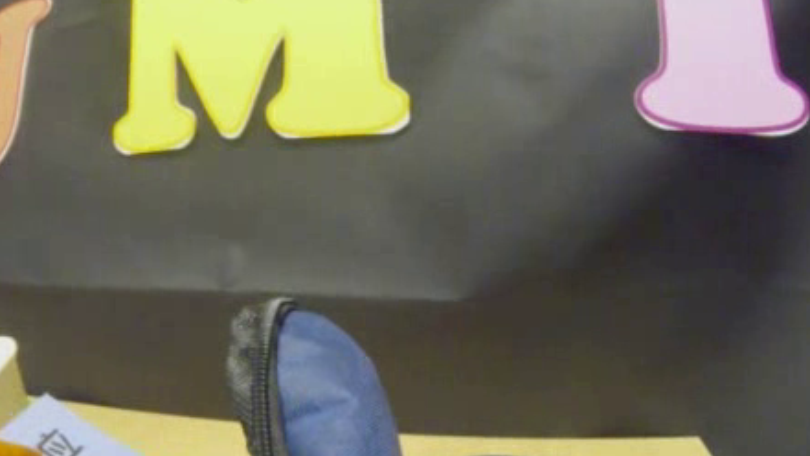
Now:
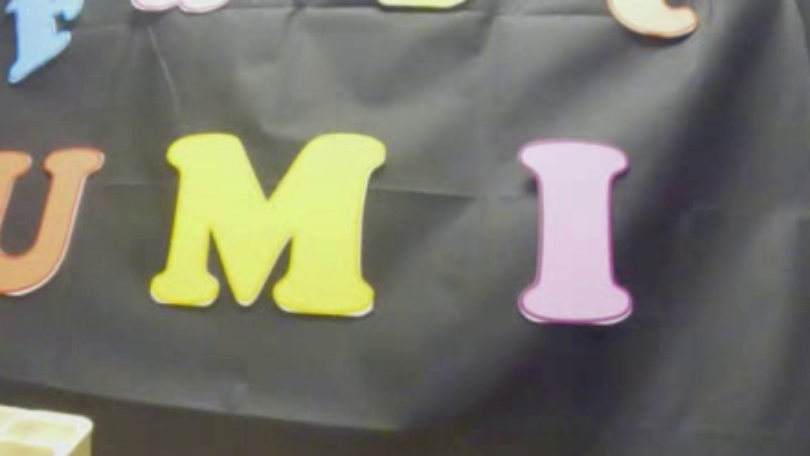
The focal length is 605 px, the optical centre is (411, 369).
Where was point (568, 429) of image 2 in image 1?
[714, 295]
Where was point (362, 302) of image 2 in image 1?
[394, 112]
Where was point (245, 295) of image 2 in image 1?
[230, 124]
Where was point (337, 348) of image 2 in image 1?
[364, 183]
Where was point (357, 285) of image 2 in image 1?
[383, 90]
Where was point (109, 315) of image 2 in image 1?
[73, 182]
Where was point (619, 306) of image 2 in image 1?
[790, 110]
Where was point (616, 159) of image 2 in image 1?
out of view
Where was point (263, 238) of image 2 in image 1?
[245, 45]
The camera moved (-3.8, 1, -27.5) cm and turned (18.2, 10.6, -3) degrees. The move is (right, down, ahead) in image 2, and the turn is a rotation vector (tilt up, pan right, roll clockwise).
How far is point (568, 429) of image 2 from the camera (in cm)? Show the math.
Same point in image 1: (714, 295)
Lens distortion: too large to triangulate
Depth: about 83.4 cm
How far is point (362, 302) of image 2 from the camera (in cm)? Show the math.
Same point in image 1: (394, 112)
Lens distortion: too large to triangulate
Depth: about 84.9 cm
